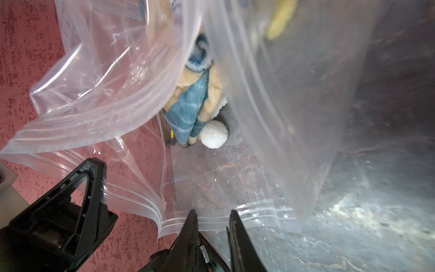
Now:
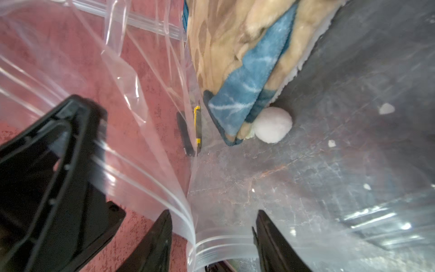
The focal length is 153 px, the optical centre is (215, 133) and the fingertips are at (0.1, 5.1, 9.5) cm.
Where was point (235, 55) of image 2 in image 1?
[174, 93]
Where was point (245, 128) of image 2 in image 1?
[192, 139]
